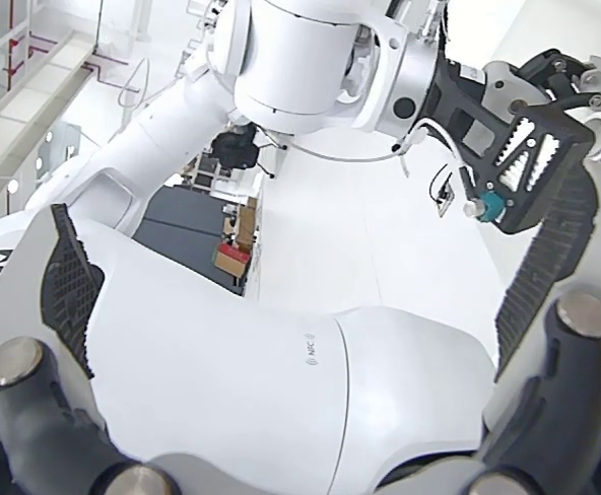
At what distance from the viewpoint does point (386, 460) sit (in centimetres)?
47.2

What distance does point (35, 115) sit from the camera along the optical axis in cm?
641.0

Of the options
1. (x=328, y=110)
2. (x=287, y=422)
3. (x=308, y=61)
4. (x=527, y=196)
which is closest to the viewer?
(x=527, y=196)

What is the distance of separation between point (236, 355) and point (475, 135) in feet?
1.011

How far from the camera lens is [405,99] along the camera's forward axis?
30.7 centimetres

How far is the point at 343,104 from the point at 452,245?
1.746 meters

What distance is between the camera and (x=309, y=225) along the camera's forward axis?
3965mm

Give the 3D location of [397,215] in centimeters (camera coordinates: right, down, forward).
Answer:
(47.5, -16.7, 257.4)

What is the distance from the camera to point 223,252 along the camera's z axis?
497.4 cm

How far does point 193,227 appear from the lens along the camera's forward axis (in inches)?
199.51

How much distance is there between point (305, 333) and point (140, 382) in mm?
175

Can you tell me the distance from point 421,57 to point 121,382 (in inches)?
13.52

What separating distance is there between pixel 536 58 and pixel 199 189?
552.9 centimetres

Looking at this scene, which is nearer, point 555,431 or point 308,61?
point 555,431

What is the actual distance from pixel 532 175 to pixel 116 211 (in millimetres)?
463

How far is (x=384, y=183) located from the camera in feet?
9.261

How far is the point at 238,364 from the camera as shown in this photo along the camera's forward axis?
1.578 ft

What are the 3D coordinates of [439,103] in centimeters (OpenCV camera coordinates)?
(8.3, -9.0, 29.7)

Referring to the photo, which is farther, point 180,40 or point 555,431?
point 180,40

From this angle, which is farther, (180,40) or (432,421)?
(180,40)

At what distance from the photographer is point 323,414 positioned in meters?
0.478

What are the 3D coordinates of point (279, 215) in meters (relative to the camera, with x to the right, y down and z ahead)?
(-0.274, -0.320, 4.873)

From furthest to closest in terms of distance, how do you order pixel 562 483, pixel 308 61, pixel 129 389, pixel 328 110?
pixel 129 389
pixel 328 110
pixel 308 61
pixel 562 483
